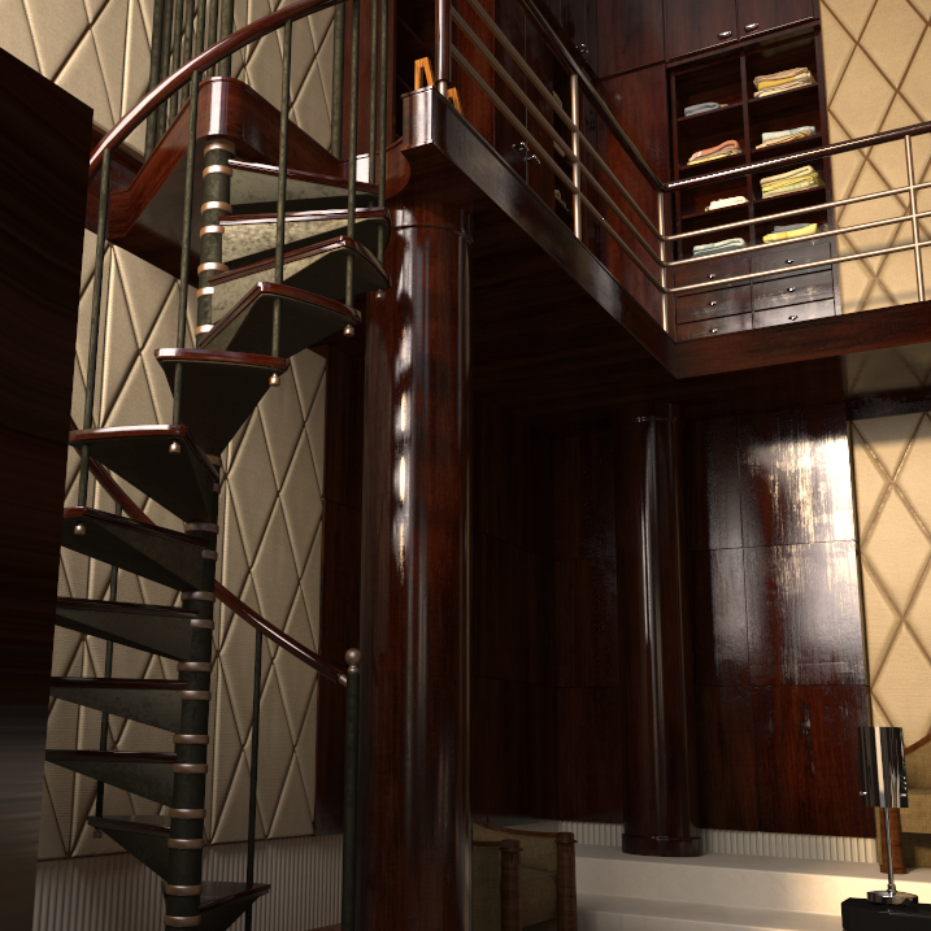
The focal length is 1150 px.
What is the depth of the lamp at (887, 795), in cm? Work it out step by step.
Opposite edges: (879, 726), (892, 905)
Physical size ~ 41.1 cm
Apparent size = sqrt((892 - 879)**2 + (905 - 726)**2) = 179 px
Distance = focal length * physical size / apparent size = 1150 * 41.1 / 179 = 264.1 cm
